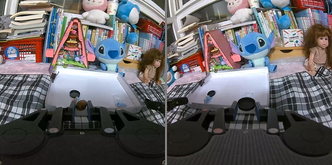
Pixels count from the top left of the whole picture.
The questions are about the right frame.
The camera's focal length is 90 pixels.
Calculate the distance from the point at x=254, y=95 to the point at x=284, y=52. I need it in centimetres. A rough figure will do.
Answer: 31 centimetres
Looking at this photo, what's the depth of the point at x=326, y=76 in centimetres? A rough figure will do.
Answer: 30 centimetres
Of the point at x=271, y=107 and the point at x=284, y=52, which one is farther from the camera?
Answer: The point at x=284, y=52
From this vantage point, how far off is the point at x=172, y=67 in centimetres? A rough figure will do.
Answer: 52 centimetres
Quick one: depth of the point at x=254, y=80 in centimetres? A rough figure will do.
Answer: 38 centimetres
